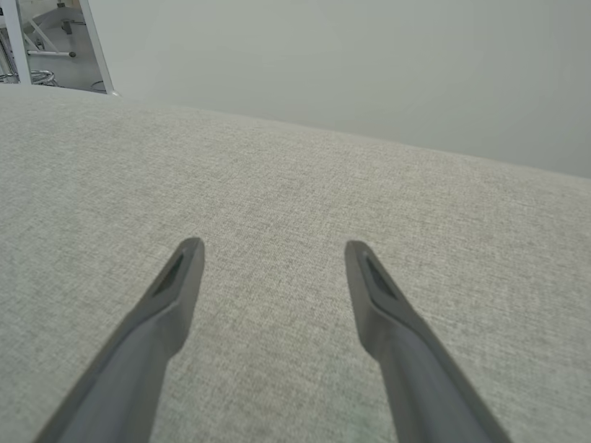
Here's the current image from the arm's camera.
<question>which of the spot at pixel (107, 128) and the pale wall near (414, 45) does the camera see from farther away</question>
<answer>the pale wall near (414, 45)</answer>
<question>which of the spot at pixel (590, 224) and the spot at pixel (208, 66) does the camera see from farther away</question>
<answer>the spot at pixel (208, 66)</answer>
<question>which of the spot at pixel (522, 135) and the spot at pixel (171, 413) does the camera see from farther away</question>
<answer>the spot at pixel (522, 135)</answer>
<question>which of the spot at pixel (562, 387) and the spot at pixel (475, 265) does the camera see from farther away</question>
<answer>the spot at pixel (475, 265)</answer>
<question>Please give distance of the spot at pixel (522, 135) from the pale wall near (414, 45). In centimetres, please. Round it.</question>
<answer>16 cm</answer>
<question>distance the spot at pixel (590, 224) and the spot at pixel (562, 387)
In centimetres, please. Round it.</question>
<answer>11 cm</answer>
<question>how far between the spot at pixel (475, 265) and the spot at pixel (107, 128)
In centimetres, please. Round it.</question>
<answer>28 cm</answer>
